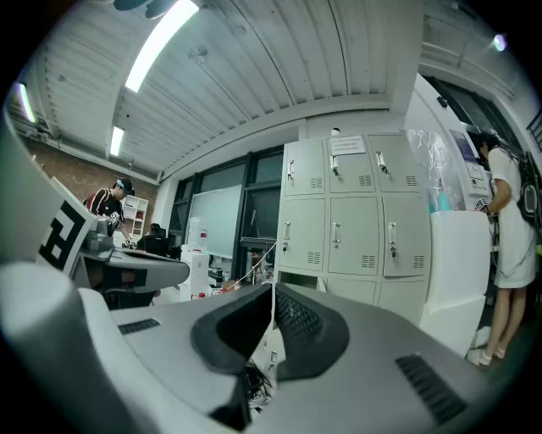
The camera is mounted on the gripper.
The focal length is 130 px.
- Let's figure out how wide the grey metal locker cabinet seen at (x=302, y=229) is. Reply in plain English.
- Just about 9.6 inches.
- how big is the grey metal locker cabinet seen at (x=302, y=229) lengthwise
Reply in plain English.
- Around 16.0 inches long.
